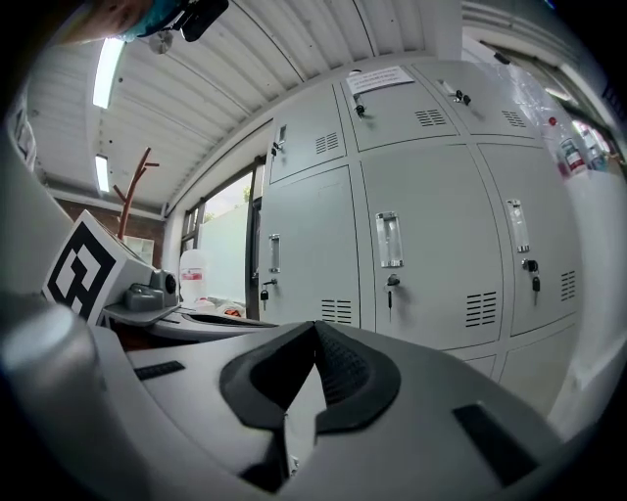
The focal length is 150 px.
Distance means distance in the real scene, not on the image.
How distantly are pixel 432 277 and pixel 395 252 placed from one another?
0.271ft

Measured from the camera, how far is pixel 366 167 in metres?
0.308

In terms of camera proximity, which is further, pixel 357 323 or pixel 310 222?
pixel 310 222

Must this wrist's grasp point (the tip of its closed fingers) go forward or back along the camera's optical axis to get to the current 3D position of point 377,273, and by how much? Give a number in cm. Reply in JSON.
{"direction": "forward", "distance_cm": 16.6}

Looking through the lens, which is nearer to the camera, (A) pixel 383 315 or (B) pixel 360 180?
(A) pixel 383 315

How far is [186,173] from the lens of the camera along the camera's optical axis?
207.0 cm

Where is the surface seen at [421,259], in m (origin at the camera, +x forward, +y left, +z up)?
(0.237, -0.195, -0.019)

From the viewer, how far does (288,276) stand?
369 millimetres

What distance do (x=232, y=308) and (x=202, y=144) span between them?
2306mm

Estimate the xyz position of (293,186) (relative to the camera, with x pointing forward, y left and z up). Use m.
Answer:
(0.401, 0.062, 0.179)

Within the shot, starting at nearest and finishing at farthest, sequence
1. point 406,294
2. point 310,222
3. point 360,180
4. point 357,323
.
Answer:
point 406,294 → point 357,323 → point 360,180 → point 310,222

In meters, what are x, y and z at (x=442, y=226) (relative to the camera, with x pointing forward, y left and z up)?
(0.225, -0.236, 0.042)

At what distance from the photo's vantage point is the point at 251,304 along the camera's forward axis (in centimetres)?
141.9

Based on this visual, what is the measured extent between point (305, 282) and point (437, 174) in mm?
375

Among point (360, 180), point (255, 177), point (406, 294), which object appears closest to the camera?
point (406, 294)

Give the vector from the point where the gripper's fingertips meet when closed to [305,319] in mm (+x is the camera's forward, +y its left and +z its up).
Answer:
(225, 17, -114)

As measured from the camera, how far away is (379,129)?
300 mm

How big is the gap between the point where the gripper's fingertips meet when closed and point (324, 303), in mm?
221

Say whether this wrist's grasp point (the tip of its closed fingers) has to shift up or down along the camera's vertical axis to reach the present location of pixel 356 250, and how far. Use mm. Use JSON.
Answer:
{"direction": "up", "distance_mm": 49}

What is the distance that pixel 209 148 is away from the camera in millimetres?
1683

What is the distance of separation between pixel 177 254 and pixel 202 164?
7.294 ft

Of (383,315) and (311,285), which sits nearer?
(383,315)

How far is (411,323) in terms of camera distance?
0.229 metres

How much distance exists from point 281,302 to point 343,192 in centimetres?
31.5

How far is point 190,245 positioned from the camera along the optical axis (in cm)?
260.1

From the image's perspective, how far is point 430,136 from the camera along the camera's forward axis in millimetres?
241

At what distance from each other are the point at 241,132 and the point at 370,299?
2055 mm
